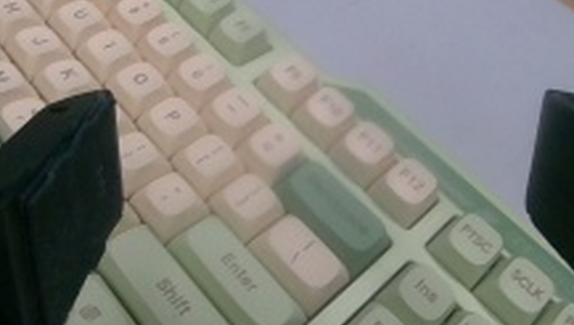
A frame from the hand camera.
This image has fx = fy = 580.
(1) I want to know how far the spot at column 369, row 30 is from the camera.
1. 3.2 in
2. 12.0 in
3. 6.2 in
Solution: 2
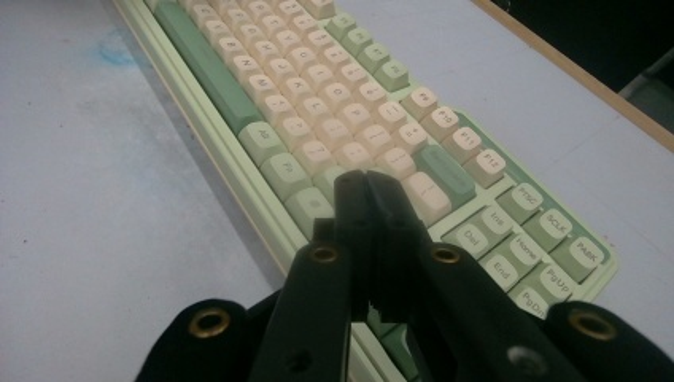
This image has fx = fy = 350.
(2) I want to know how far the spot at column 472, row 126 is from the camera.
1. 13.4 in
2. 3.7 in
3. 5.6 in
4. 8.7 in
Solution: 4
